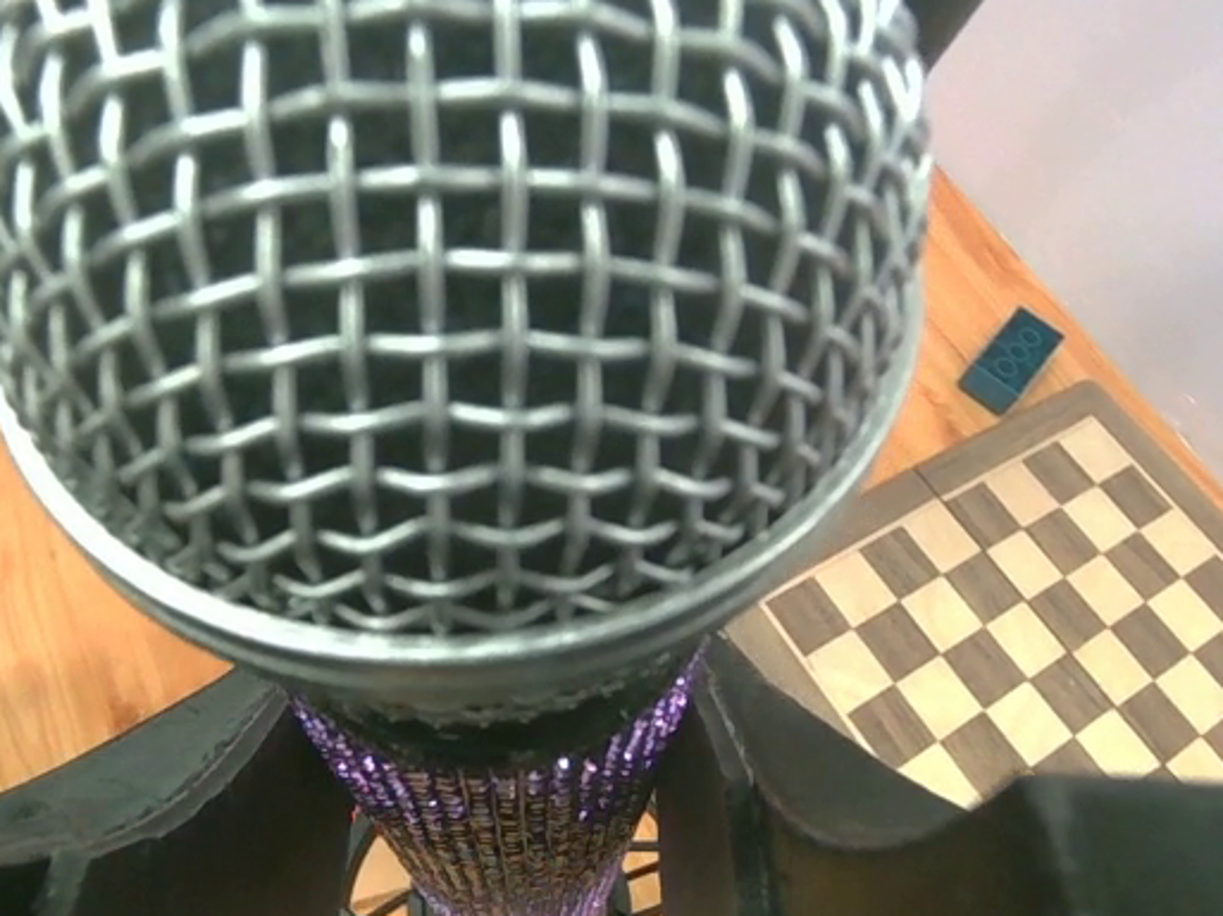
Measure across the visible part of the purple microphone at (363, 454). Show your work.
Actual size ≈ 5.7 cm
Endpoints: (13, 454), (873, 454)
Apparent size = 873 − 13 = 860 px
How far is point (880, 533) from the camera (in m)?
0.504
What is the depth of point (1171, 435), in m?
0.595
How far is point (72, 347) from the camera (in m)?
0.058
